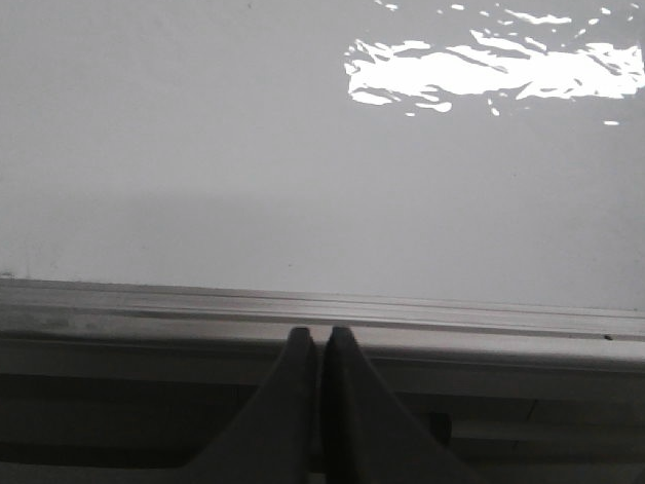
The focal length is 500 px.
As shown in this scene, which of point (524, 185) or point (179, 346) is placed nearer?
point (179, 346)

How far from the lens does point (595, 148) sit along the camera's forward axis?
7.79 inches

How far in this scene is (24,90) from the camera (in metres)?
0.195

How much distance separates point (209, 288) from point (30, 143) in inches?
3.47

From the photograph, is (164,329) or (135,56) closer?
(164,329)

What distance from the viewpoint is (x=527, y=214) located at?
0.192 meters

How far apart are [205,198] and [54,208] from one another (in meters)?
0.056

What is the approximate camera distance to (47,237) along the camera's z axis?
18.9 cm

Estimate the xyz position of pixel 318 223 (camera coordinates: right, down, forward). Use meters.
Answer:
(-0.001, -0.007, 0.190)

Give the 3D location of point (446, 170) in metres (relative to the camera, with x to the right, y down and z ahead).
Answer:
(0.048, -0.028, 0.194)

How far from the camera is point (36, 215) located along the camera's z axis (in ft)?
0.622

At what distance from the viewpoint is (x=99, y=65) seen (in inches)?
7.78

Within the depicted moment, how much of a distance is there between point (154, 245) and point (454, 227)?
112 mm

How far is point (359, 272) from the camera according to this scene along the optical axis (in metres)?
0.188

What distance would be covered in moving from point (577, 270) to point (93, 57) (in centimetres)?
20.2

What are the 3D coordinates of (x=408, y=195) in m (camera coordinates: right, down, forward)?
(0.033, -0.018, 0.192)

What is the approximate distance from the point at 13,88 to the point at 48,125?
0.021 m

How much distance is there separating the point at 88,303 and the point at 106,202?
0.038 metres

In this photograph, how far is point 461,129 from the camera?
0.647 ft

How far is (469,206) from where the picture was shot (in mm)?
192
